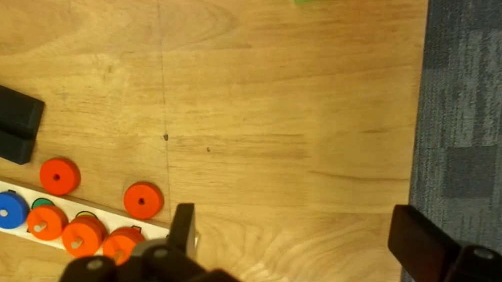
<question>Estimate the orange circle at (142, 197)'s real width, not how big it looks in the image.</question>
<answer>Close to 3.7 cm.</answer>
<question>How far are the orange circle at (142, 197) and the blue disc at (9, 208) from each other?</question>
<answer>That's roughly 12.9 cm.</answer>
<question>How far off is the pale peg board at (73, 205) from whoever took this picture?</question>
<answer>36.6 cm from the camera.</answer>
